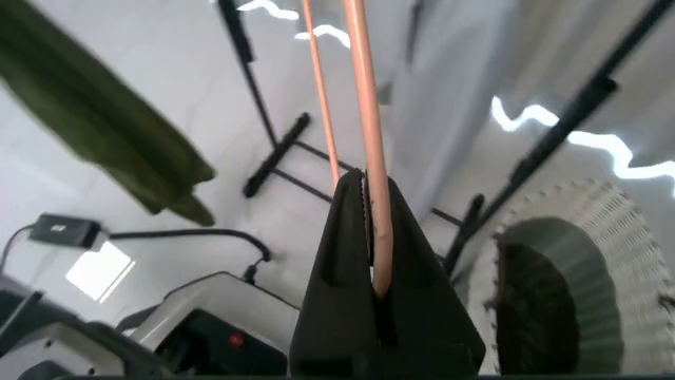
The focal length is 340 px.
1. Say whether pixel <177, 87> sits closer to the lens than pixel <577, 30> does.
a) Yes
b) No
b
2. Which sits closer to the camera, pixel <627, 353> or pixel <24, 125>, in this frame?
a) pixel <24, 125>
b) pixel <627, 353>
b
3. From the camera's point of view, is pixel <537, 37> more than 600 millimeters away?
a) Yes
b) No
a
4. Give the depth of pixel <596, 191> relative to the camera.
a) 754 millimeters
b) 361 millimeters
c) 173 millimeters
a
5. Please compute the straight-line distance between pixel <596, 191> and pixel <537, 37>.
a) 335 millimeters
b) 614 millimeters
b
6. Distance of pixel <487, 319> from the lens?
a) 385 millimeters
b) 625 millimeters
b
